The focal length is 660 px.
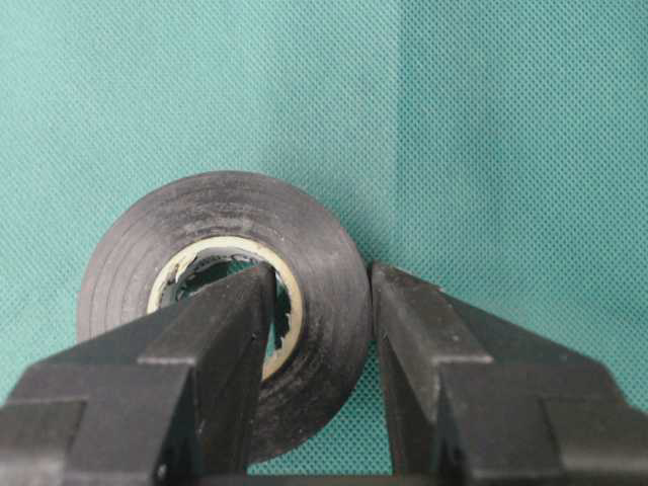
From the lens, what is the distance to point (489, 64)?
176mm

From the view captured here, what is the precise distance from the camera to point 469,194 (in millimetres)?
171

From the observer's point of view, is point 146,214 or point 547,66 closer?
point 146,214

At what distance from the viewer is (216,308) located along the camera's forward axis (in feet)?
0.367

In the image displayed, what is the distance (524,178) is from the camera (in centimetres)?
17.2

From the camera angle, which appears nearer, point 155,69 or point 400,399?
point 400,399

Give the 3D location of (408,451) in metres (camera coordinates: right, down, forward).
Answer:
(0.016, 0.036, 0.118)

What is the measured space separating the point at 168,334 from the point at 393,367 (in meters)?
0.050

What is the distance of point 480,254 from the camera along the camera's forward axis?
6.64 inches

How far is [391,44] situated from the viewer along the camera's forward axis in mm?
176

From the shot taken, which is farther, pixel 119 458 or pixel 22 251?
pixel 22 251

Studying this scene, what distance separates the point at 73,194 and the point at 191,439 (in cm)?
9.8

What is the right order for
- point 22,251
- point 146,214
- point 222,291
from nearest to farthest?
point 222,291 → point 146,214 → point 22,251

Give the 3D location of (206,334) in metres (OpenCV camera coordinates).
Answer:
(-0.017, 0.012, 0.099)

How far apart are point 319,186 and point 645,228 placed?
85mm

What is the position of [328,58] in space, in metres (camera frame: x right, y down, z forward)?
(0.002, -0.052, 0.175)

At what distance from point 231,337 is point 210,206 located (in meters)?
0.045

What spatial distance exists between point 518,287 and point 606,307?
23mm

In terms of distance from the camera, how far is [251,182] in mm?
146

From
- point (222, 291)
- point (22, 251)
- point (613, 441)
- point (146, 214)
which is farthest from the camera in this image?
point (22, 251)

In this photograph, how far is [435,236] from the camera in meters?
0.169

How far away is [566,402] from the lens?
0.256ft
